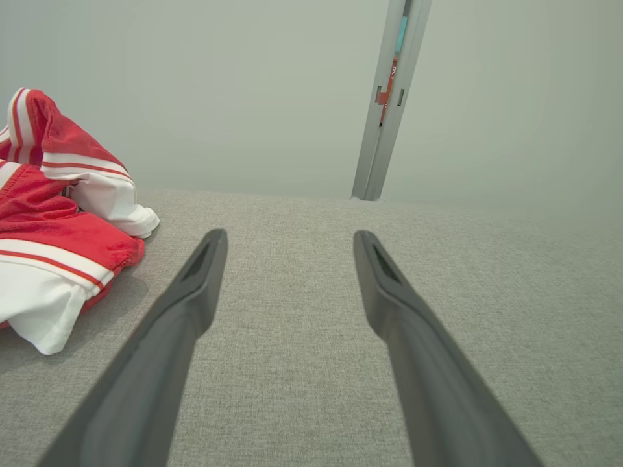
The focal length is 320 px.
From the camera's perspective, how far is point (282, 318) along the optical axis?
25.7 centimetres

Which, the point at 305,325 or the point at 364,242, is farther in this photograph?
the point at 305,325

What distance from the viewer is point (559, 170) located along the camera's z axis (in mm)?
819

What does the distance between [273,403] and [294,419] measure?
1.6cm

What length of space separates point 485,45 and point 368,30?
0.241 meters

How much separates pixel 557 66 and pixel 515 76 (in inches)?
3.51

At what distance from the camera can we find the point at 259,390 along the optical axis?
207mm

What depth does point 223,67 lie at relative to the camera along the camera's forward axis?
0.617 meters

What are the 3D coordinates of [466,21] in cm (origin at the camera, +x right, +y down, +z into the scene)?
(30.3, -41.5, 62.9)

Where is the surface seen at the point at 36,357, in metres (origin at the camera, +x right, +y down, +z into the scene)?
(-0.191, 0.087, 0.198)

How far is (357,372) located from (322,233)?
0.175 m

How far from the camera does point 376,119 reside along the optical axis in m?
0.713

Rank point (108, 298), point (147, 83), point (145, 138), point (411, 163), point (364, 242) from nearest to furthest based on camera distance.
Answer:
point (364, 242) → point (108, 298) → point (147, 83) → point (145, 138) → point (411, 163)

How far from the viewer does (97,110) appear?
2.060 feet

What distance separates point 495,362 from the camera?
25.2 centimetres

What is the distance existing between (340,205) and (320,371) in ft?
0.885

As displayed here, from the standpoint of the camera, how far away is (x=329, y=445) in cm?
18.9

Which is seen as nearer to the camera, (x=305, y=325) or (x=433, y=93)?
(x=305, y=325)

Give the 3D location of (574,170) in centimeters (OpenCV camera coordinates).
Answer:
(63.9, -15.4, 82.3)

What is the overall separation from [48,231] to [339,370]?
23.3 centimetres

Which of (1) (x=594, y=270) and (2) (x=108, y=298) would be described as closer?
(2) (x=108, y=298)

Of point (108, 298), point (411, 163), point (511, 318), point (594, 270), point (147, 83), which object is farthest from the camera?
point (411, 163)

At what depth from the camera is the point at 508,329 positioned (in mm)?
282
